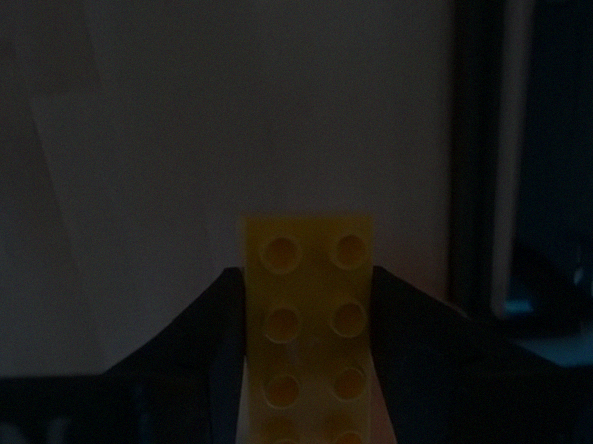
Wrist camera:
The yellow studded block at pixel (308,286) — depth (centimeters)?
9.1 cm
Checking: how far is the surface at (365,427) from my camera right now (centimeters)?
9.9 cm
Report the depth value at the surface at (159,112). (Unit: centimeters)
23.0 cm
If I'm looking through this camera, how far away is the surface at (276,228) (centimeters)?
8.9 cm
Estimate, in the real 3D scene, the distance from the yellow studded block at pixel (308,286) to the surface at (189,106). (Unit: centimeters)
17.2 cm
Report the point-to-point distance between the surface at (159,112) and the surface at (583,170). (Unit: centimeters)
23.9 cm
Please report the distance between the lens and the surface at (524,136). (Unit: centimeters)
21.7 cm
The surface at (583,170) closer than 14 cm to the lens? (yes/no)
no
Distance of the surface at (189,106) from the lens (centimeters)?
22.8 cm
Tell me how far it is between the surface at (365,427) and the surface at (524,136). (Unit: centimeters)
18.3 cm
